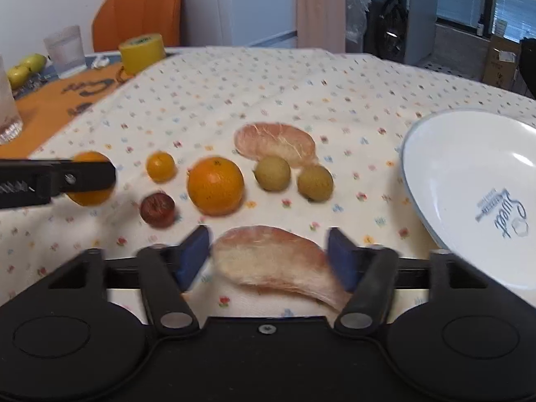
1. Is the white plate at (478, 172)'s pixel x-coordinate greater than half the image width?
Yes.
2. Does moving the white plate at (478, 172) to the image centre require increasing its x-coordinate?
No.
